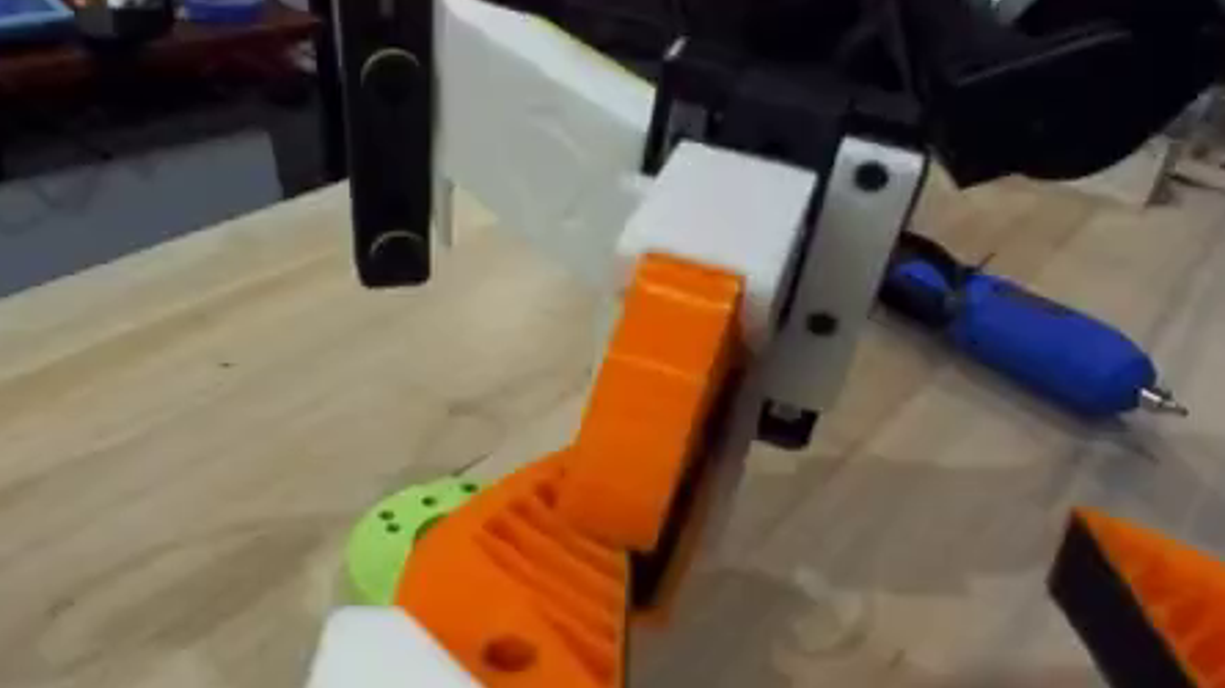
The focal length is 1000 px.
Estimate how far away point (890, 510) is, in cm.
46.2
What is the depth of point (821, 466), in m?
0.487
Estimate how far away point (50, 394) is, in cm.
50.9
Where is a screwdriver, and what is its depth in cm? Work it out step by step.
Location: (1039, 342)
Edge pixels: (1017, 381), (1056, 304)
Apparent size = √((1056 - 1017)² + (381 - 304)²) = 86 px
Real size ≈ 4.4 cm
Depth = focal length × real size / apparent size = 1000 × 4.4 / 86 = 51.2 cm
